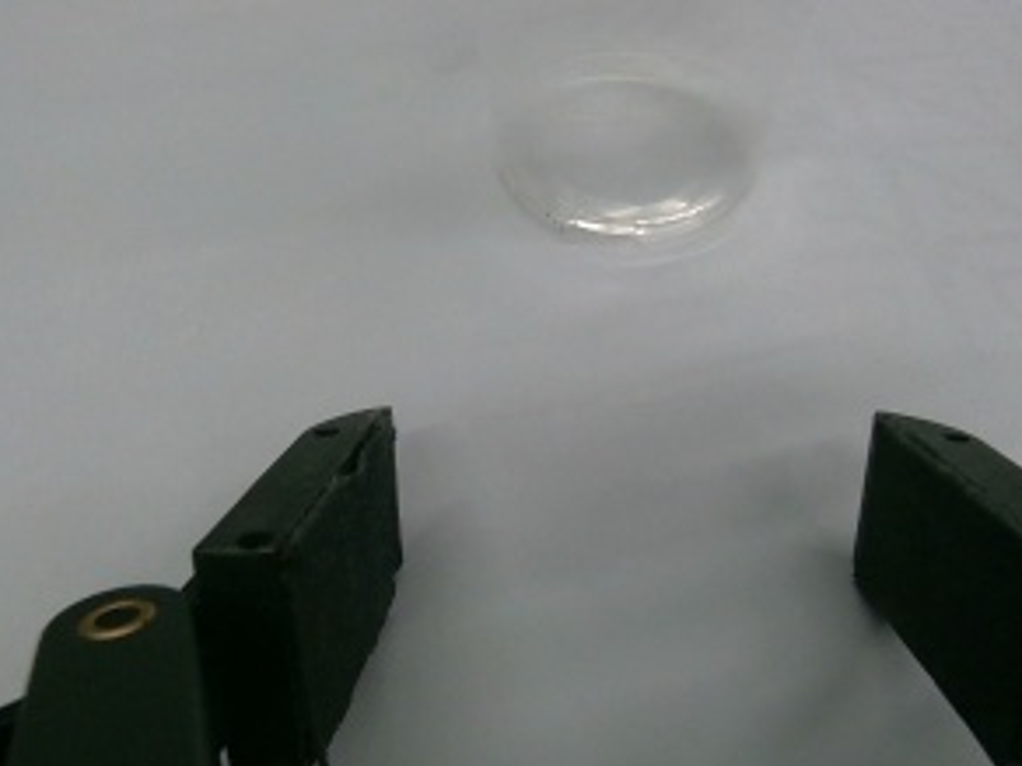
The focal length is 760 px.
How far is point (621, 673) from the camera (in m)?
0.11
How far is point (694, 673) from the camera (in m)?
0.11
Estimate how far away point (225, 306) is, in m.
0.14
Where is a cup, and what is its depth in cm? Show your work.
Position in the image: (631, 78)
Opposite edges: (495, 120), (764, 120)
Size in pixels = 764 - 495 = 269 px
True size ≈ 5.6 cm
Depth = focal length * true size / size in pixels = 760 * 5.6 / 269 = 15.8 cm
